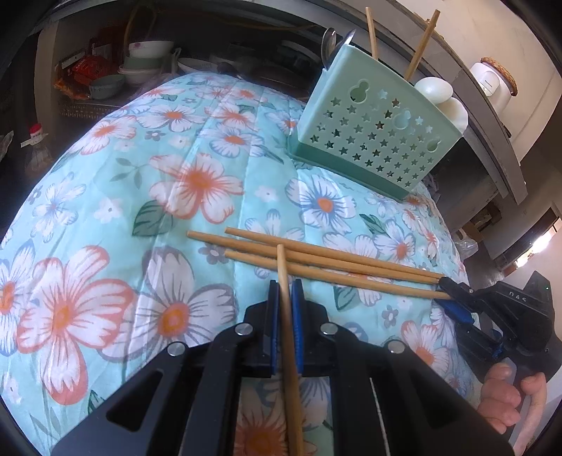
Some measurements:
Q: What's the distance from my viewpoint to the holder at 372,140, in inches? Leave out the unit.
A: 7.9
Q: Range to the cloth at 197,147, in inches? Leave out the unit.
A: 6.1
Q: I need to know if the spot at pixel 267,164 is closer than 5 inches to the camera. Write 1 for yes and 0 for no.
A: 0
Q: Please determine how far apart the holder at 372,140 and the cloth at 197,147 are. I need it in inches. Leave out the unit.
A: 6.9
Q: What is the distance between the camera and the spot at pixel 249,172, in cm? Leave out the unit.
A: 16.5
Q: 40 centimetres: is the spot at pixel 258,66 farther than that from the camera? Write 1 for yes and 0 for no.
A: 1
